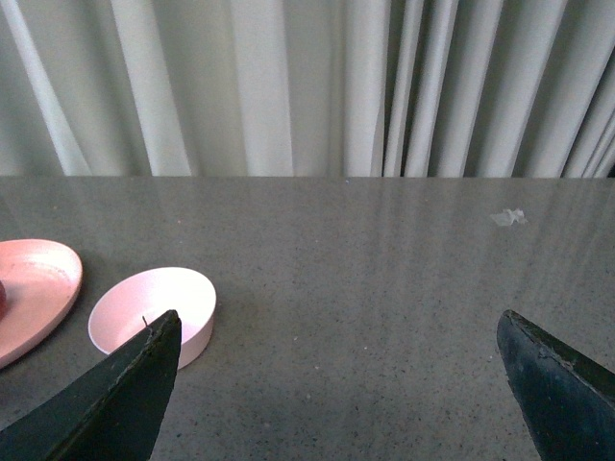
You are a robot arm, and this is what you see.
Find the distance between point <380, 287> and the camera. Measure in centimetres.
45.7 cm.
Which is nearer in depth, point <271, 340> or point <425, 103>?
Point <271, 340>.
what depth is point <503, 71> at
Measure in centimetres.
60.1 cm.
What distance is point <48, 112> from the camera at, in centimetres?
65.4 cm.
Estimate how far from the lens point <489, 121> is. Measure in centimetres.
65.3 cm.
